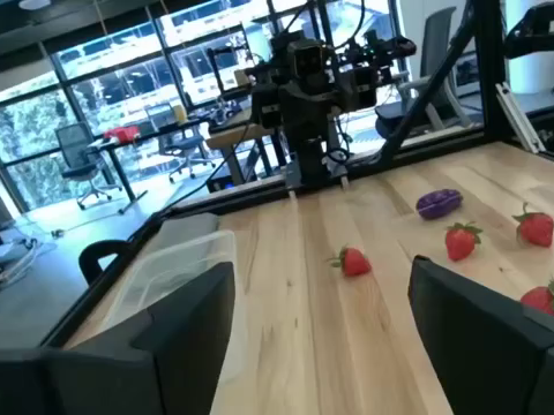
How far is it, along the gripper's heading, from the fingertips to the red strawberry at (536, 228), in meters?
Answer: Projected onto the approach axis, the distance from the fingertips to the red strawberry at (536, 228) comes to 0.26m.
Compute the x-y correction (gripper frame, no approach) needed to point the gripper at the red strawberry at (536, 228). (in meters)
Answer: The alignment correction needed for the red strawberry at (536, 228) in gripper coordinates is 0.25m right and 0.09m down.
